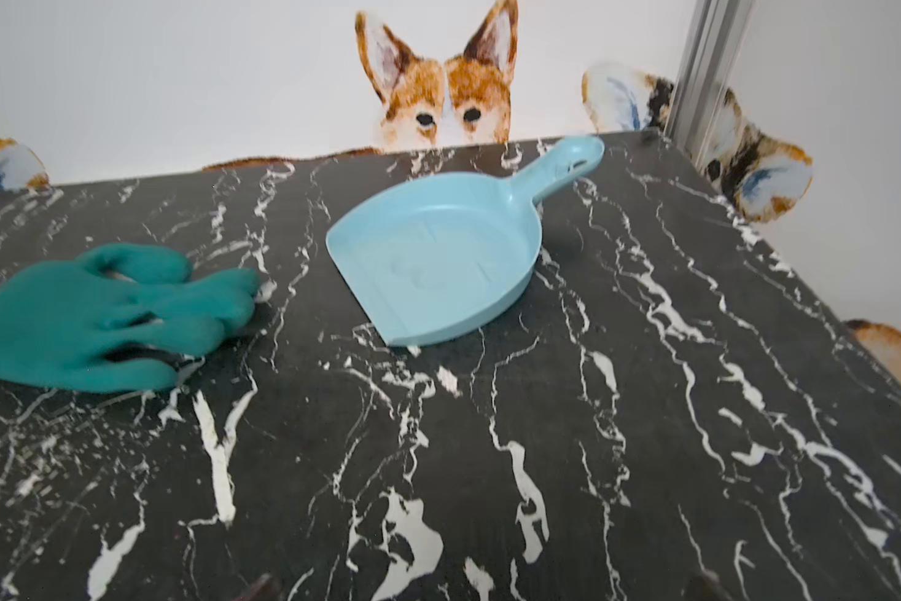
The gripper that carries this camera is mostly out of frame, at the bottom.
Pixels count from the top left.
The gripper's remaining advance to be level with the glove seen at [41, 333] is 0.147 m.
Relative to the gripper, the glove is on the left.
